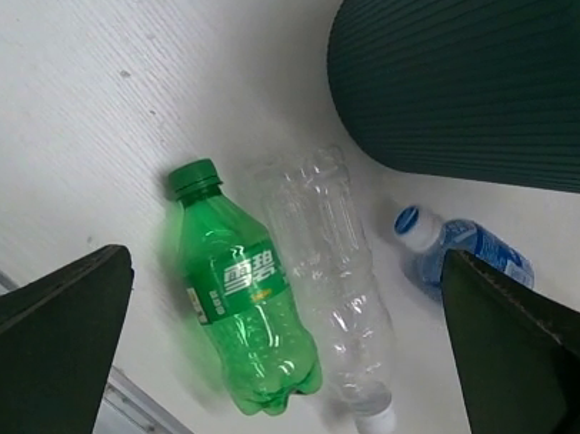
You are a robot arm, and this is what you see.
At full length, the green bottle measures close to 16.0 cm.
Along the camera's viewing axis, the dark teal bin is 21.3 cm out.
The width of the green bottle is 5.7 cm.
As the crow flies, the green bottle @ column 239, row 291 to the dark teal bin @ column 569, row 40 is 21.5 cm.
